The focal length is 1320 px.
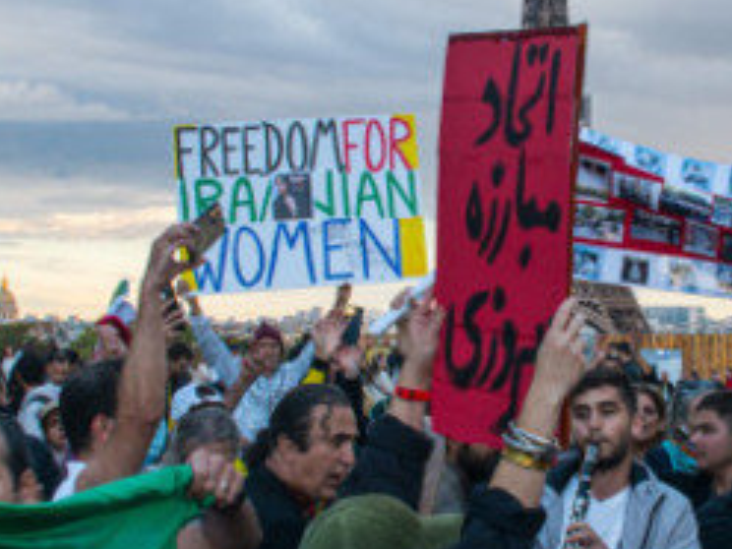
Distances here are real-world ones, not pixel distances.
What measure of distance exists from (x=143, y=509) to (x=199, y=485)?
16 centimetres

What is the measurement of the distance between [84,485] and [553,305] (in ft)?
5.10

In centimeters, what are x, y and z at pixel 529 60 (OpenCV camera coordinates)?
(53, -69, 422)

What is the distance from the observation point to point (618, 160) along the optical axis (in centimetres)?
799

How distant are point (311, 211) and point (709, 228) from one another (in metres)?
2.60

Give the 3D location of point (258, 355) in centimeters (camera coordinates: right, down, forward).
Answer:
(-70, 54, 904)

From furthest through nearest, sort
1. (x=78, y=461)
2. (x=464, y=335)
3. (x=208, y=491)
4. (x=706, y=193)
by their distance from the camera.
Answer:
1. (x=706, y=193)
2. (x=78, y=461)
3. (x=464, y=335)
4. (x=208, y=491)

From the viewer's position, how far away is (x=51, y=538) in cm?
340

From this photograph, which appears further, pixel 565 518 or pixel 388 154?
pixel 388 154

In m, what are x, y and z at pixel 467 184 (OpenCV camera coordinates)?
(0.34, -0.30, 4.33)

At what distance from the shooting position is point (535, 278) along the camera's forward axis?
4.05 m

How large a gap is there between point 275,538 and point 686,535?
4.84 feet

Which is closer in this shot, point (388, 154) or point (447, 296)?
point (447, 296)

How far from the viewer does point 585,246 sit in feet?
26.7

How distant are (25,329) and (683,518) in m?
48.2

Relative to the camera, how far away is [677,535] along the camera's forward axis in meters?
4.57

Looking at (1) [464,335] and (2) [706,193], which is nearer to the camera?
(1) [464,335]

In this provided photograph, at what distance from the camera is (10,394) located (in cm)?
1407

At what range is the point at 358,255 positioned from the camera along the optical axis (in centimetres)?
859

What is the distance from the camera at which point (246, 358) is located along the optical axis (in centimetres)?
935

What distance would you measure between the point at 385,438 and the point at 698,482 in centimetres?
315

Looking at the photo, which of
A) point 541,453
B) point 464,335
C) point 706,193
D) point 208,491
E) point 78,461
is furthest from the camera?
point 706,193

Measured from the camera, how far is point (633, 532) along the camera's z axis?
4.55 meters
